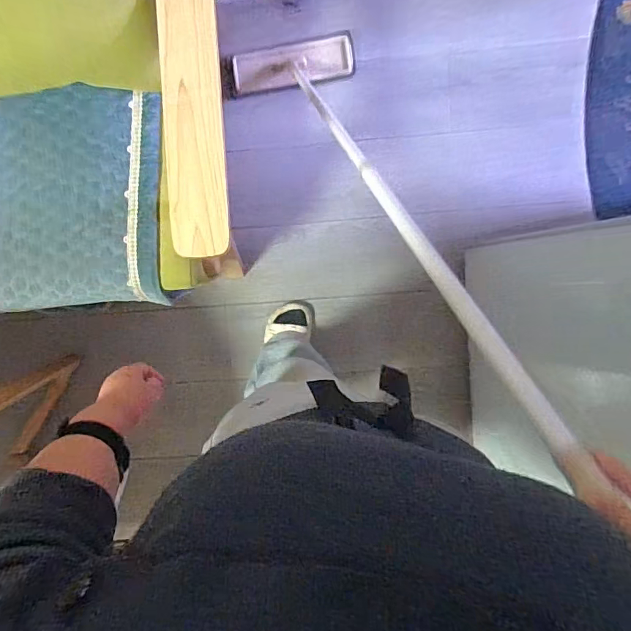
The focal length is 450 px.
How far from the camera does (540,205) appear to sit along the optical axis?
129.3cm

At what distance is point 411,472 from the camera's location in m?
0.341

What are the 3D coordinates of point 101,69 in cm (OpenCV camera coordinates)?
(-36.8, -42.4, 70.8)

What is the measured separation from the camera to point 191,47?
0.601 meters

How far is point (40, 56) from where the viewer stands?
0.694m

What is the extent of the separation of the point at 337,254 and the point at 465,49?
618 mm

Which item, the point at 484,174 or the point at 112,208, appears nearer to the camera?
the point at 112,208

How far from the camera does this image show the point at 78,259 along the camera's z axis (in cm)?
74.7

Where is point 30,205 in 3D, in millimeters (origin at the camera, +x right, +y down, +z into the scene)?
(-519, -201, 743)

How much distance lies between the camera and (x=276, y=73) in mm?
1148

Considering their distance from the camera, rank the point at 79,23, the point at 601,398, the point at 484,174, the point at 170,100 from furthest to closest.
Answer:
the point at 484,174 > the point at 601,398 > the point at 79,23 > the point at 170,100

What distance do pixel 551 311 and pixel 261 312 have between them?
694mm

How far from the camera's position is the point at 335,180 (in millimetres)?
1174

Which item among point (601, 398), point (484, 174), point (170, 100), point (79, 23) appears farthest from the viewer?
point (484, 174)

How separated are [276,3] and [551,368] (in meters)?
1.143

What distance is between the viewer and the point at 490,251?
1194 millimetres

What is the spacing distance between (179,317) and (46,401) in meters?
0.390

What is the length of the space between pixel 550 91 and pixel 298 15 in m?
0.677

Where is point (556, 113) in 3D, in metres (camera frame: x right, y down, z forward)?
(0.606, -0.524, 1.231)

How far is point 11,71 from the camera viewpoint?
0.704 m

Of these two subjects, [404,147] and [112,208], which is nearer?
[112,208]

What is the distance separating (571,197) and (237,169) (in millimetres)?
882

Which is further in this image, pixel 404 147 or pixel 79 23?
pixel 404 147
